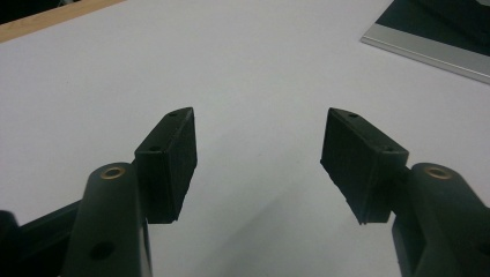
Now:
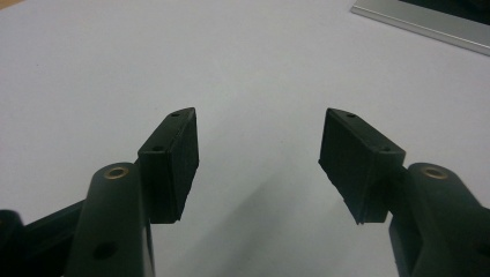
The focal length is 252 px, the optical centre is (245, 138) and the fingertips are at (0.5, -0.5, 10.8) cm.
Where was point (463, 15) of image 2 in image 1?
[468, 48]
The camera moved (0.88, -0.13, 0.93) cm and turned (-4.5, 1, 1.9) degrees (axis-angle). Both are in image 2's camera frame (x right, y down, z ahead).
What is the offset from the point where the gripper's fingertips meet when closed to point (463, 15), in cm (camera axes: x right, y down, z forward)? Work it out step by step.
In image 1: (468, 48)
Lens distortion: small
Without the rotation = (468, 48) rotated by (4.5, -1, -1.9) degrees = (464, 19)
Shift in y = 19 − 15 = 4 px, too small to triangulate
Depth ≈ 22.3 cm
Right of the camera ≈ 19.5 cm
Down from the camera ≈ -11.0 cm
Offset = (right, down, depth) − fingertips = (19.5, -11.0, 22.3) − (0.5, -0.5, 10.8) = (19.0, -10.5, 11.5) cm
Is that point where the fingertips would close? no
